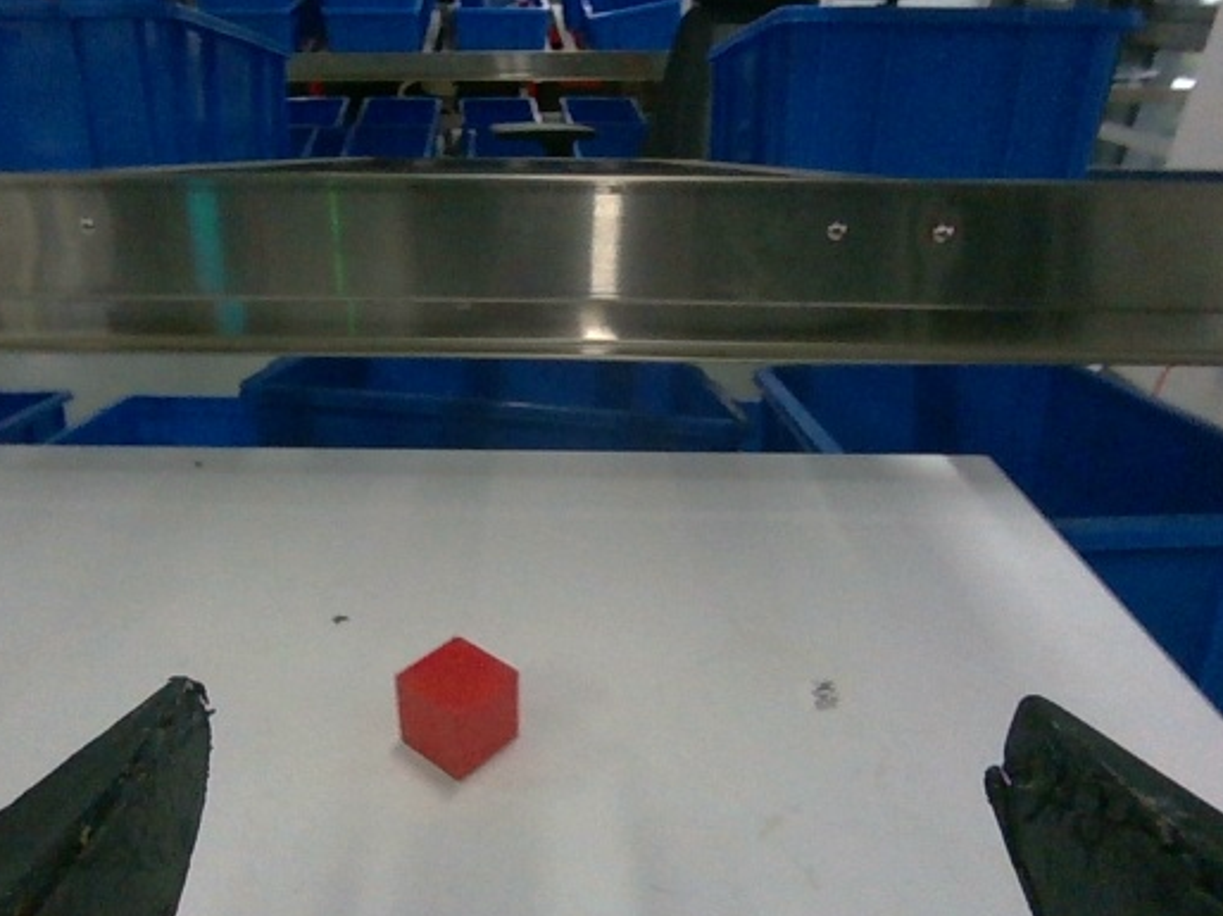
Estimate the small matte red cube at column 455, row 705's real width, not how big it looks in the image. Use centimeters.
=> 5 centimeters
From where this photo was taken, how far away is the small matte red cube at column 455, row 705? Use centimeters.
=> 36 centimeters
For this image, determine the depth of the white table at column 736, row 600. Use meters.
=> 0.47 meters
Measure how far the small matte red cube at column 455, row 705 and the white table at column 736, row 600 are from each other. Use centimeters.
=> 18 centimeters
